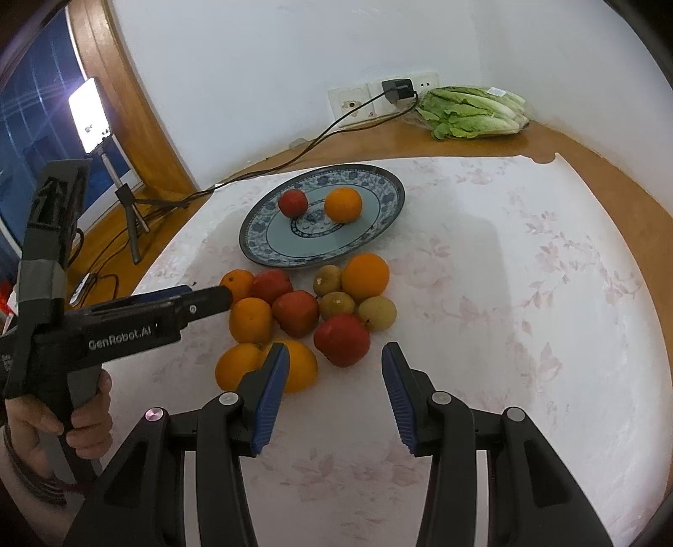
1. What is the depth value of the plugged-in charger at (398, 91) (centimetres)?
It's about 38.6 centimetres away.
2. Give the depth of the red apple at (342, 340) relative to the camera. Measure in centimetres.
Approximately 14.4 centimetres.
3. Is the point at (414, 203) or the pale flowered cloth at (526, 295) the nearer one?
The pale flowered cloth at (526, 295) is the nearer one.
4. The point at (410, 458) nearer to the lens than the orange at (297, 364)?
Yes.
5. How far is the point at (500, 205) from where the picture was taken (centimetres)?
Somewhere near 21.3 centimetres.
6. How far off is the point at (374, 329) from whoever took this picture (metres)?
The camera is 0.160 metres from the point at (374, 329).
